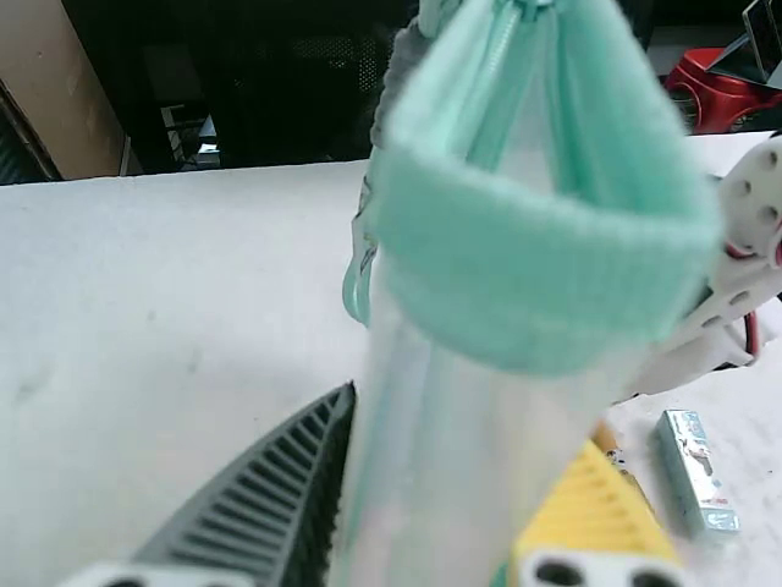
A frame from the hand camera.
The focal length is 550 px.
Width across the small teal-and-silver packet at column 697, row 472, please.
1.8 cm.

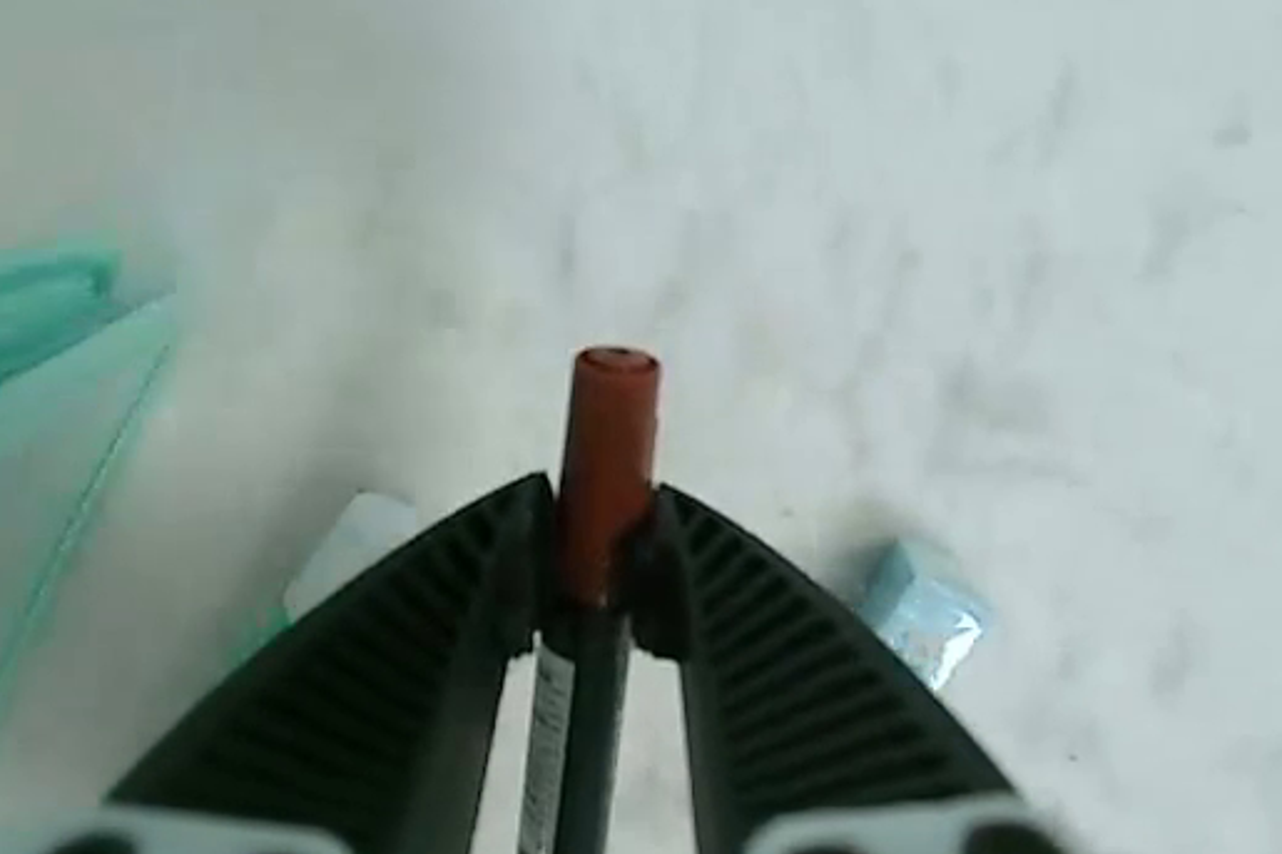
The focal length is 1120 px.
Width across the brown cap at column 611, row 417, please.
1.0 cm.

